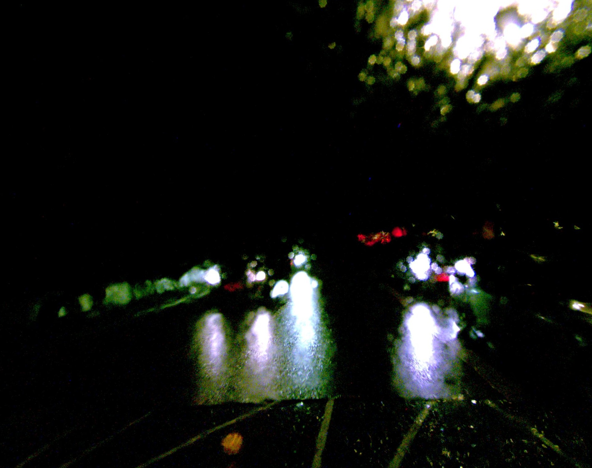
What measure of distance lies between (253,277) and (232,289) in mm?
652

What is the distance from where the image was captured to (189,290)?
11395mm

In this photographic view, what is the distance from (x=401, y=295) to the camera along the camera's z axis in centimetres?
890

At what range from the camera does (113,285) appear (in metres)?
8.37

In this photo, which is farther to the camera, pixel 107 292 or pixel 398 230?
pixel 398 230

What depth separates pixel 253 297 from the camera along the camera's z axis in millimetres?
8503

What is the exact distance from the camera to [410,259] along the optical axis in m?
9.34

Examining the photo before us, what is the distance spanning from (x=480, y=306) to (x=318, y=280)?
10657 mm

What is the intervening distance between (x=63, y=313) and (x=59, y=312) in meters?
0.10

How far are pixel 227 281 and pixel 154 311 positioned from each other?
1968 mm

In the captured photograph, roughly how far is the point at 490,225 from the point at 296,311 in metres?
28.3

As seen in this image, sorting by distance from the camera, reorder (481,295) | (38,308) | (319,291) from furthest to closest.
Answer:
(319,291) → (38,308) → (481,295)

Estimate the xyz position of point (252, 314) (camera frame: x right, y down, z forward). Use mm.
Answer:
(-1102, 2052, 7810)

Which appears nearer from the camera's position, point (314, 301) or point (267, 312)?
point (267, 312)

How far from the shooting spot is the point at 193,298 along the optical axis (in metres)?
10.2

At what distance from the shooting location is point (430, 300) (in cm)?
812

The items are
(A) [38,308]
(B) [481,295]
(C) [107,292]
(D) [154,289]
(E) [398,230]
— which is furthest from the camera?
(E) [398,230]

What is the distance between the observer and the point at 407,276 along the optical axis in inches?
339

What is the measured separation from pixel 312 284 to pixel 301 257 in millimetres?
7174

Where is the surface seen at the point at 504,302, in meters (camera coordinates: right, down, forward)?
(2.61, 0.85, 3.44)

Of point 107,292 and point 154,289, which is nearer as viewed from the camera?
point 107,292

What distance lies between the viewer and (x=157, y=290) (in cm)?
1014

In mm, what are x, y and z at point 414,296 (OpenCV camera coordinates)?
(3621, 1919, 8775)
